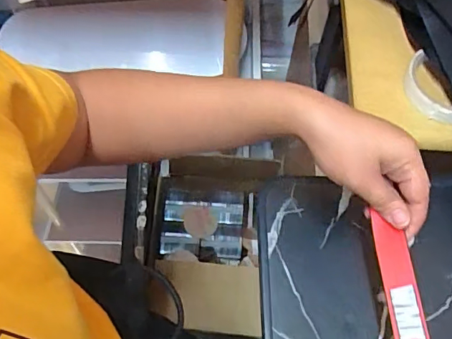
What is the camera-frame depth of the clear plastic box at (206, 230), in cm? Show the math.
Edges: (160, 230), (254, 230)
True size across the view ≈ 21.0 cm
Size in the image = 254 − 160 = 94 px
Focal length ≈ 470 px
Depth = focal length × true size ÷ size in the image = 470 × 21.0 ÷ 94 = 105.0 cm
